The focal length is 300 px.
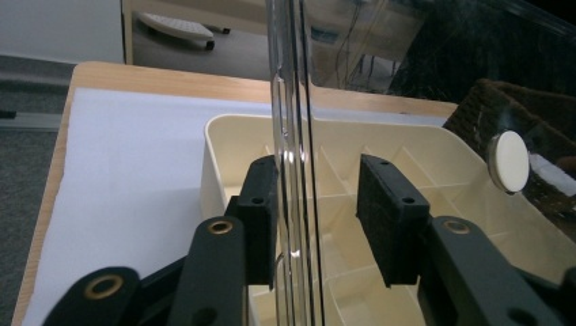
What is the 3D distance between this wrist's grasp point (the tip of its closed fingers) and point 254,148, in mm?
151

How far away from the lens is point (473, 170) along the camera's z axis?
201 millimetres

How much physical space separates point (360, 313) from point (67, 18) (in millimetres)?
1390

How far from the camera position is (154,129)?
11.98 inches

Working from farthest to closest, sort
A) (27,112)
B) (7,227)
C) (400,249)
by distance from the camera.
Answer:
1. (27,112)
2. (7,227)
3. (400,249)

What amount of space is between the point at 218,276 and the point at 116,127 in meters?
0.289

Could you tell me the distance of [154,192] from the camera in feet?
0.815

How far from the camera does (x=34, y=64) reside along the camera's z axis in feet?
3.775

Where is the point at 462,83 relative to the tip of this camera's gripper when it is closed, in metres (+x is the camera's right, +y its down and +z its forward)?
(0.104, -0.059, 0.077)

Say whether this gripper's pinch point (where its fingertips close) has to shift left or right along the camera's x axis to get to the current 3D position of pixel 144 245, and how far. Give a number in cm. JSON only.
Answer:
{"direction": "left", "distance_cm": 11.4}

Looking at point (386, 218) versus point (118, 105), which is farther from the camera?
point (118, 105)

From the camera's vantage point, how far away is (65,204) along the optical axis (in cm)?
21.6

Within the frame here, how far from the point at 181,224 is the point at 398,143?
0.174 m

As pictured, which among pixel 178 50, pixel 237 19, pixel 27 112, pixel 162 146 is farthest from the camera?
pixel 178 50

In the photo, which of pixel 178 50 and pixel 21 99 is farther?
pixel 178 50

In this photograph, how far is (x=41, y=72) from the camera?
1.177m

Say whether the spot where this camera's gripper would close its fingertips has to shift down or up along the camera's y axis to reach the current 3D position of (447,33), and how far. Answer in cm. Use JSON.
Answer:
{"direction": "up", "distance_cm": 8.8}

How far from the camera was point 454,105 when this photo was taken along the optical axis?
7.60 inches

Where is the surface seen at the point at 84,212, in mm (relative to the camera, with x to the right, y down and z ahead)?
(-151, 37, 217)

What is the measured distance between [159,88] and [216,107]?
85 mm

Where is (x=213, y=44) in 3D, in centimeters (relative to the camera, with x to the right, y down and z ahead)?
(-45.9, -73.4, 181.0)

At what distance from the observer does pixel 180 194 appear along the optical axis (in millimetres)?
255

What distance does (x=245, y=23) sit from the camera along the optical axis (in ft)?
4.516

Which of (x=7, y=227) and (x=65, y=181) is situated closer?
(x=65, y=181)

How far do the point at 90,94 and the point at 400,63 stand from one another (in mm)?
309

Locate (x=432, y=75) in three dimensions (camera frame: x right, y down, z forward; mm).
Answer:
(90, -55, 184)
